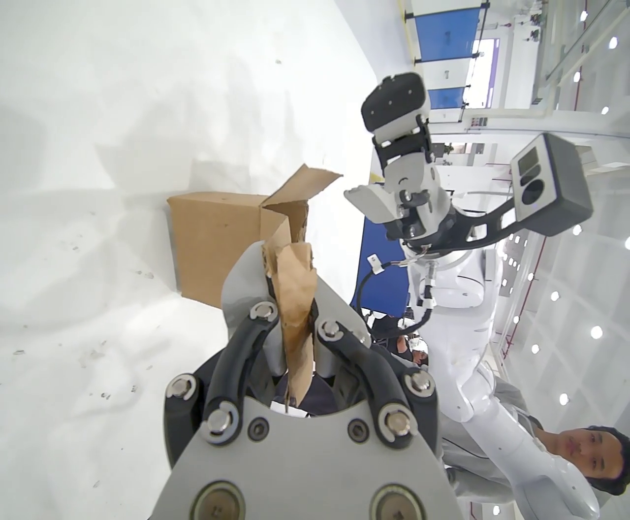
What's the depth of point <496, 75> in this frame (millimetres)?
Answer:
Its depth is about 5066 millimetres.
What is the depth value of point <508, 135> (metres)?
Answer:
Depth: 5.453 metres.
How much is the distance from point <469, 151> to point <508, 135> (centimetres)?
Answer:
Looks like 95.8 centimetres.
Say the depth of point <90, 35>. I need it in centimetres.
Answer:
Estimated at 11.4 centimetres.
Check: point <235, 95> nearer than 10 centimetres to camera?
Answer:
No
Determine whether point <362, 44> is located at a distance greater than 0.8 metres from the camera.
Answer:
Yes
